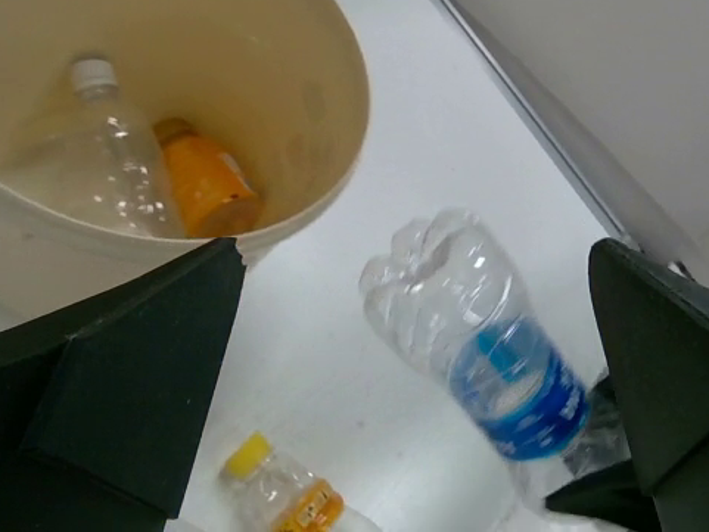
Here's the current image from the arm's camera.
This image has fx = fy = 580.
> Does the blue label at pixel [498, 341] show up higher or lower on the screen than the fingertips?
In the photo, the blue label at pixel [498, 341] appears lower than the fingertips.
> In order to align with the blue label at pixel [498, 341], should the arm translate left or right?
I'd say right.
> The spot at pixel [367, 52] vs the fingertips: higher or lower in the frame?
In the frame, the spot at pixel [367, 52] appears higher than the fingertips.
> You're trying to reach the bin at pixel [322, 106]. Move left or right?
For the bin at pixel [322, 106], it's left.
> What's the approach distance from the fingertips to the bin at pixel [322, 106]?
Roughly 8.7 inches ahead of the tips.
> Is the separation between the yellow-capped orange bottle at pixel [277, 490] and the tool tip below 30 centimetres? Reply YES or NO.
NO
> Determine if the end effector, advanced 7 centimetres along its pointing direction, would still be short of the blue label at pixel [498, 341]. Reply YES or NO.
NO
